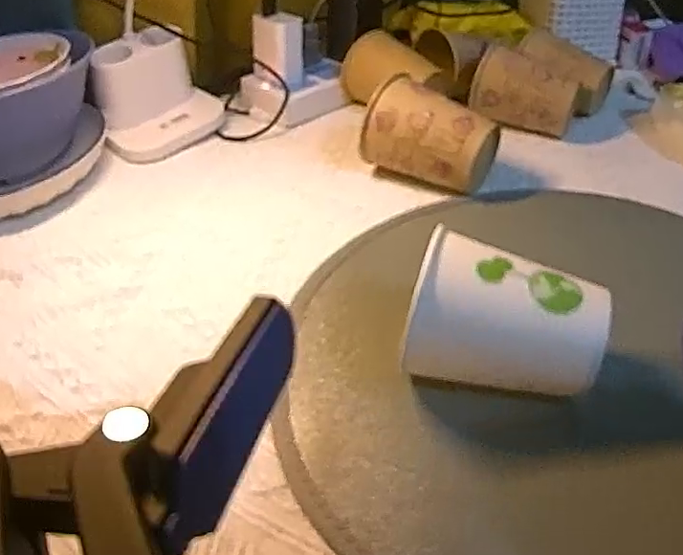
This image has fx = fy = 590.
Q: How far is the spot at (204, 95) from me, looking through this camera?
A: 50.3 centimeters
Q: Estimate how far from the lens the spot at (553, 51) is.
A: 47.4 centimeters
Q: Depth of the spot at (377, 259) from the viewer?
A: 35.0 centimeters
Q: what depth is the spot at (370, 177) at
A: 42.8 centimeters
Q: How much distance separates the camera from the spot at (283, 133)?
A: 48.2 centimeters
Q: Say the depth of the spot at (629, 430).
A: 24.0 centimeters
Q: Looking at this photo, what's the depth of the spot at (606, 122)?
A: 48.7 centimeters
Q: Now find how far the spot at (204, 95) is from the spot at (370, 177).
A: 18.7 centimeters
